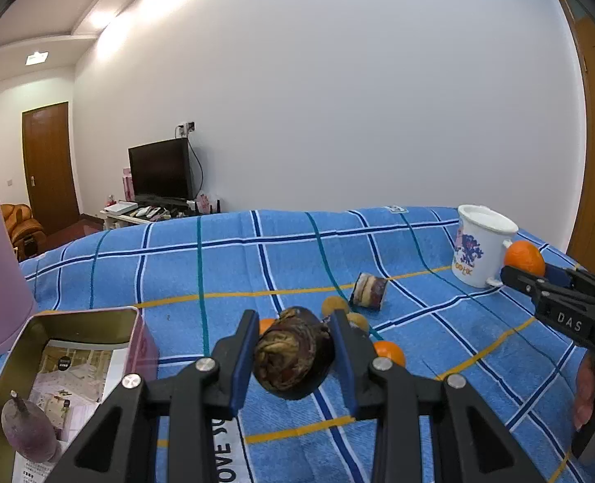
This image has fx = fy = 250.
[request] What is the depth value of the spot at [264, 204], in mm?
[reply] 1506 mm.
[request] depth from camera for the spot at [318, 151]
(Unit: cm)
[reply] Depth: 125.8 cm.
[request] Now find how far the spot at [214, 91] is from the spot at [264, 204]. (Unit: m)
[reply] It comes to 0.839 m.
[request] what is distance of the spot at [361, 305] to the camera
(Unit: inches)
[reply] Its depth is about 9.9 in.
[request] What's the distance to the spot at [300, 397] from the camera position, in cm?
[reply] The spot at [300, 397] sits about 9.7 cm away.
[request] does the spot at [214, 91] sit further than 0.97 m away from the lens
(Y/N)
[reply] Y.
